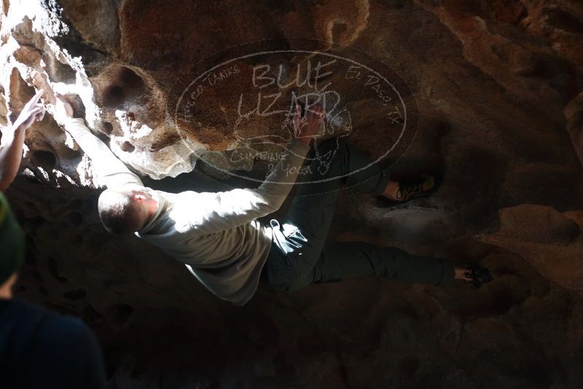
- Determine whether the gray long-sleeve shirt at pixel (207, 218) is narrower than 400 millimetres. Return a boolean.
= False
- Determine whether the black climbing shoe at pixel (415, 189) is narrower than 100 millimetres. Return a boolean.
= True
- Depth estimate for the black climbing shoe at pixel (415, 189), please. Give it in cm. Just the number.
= 319.3
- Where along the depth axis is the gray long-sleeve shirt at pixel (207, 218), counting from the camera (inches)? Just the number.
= 108.8
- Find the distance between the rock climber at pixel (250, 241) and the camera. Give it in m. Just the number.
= 3.039
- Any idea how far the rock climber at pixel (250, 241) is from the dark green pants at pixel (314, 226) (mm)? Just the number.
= 253
